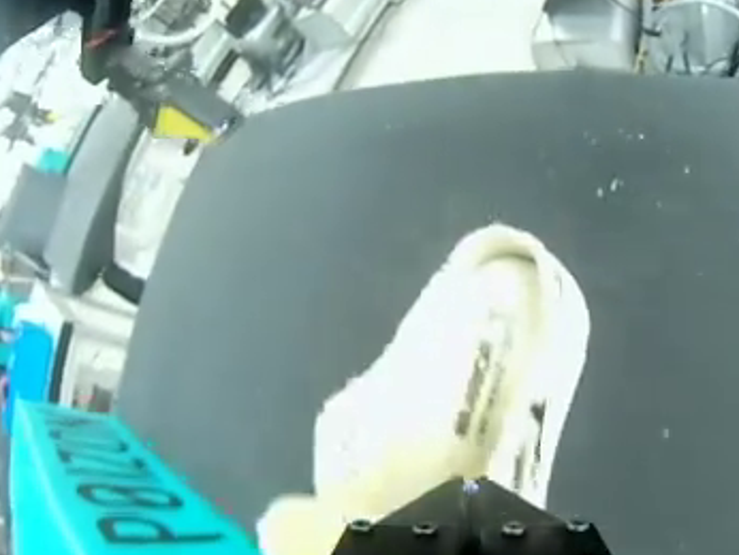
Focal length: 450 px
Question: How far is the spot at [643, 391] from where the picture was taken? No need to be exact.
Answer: 7 inches

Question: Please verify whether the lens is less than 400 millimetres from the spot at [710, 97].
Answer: yes

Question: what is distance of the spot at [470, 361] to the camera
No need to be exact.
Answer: 9 inches

